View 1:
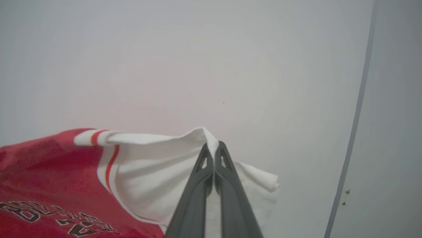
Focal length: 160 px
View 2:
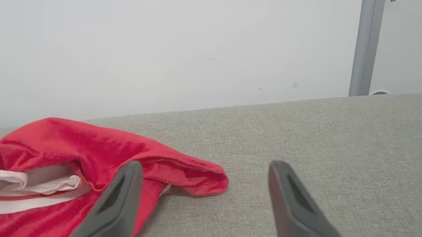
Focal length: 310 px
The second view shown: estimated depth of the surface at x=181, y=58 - 54.0 cm.
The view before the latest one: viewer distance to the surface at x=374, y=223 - 38.8 cm.
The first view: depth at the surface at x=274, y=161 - 31.9 cm.
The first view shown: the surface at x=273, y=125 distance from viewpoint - 30.4 cm.
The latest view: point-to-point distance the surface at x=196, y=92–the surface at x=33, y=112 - 31.2 cm.
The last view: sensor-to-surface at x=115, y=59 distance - 53.5 cm.
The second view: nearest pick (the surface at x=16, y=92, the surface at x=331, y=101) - The surface at x=331, y=101.
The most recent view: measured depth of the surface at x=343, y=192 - 25.3 cm.
